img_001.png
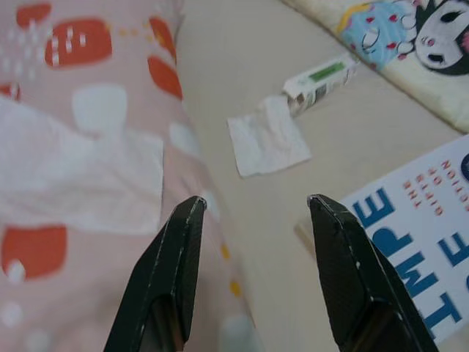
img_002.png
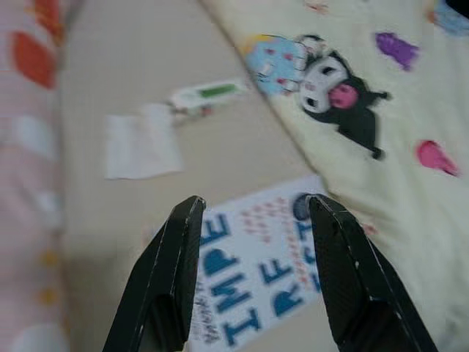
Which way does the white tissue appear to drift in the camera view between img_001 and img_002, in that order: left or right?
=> left
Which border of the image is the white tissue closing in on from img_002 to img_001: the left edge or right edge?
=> right edge
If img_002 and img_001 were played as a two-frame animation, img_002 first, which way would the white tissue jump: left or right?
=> right
